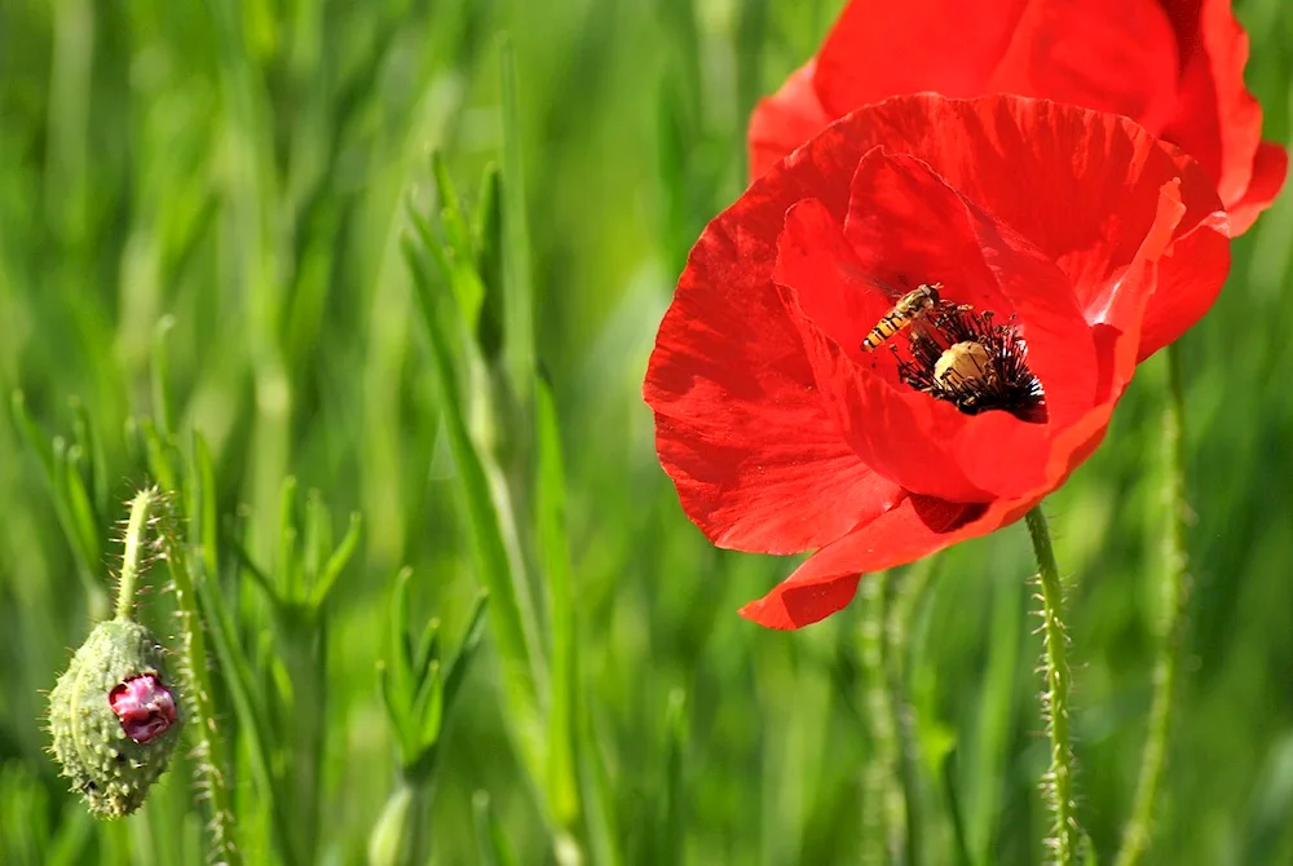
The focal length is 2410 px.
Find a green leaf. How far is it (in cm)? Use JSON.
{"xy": [490, 533], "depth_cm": 30.6}
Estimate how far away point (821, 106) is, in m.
0.290
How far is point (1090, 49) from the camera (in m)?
0.275
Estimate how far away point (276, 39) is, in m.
0.398
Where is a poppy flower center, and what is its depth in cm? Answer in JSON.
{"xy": [971, 363], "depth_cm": 26.9}
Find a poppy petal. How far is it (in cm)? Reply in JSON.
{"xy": [908, 538], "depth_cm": 24.0}
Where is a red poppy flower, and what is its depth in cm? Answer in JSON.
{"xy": [896, 420], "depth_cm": 24.1}
